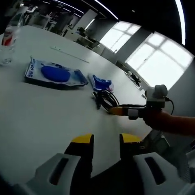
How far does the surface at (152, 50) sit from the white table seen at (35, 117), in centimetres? about 312.0 cm
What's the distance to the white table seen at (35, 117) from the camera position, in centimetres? about 13.4 cm
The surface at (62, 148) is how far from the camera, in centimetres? about 12.8 cm
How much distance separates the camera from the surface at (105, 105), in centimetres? about 28.7 cm
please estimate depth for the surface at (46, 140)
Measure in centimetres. about 11.9 cm
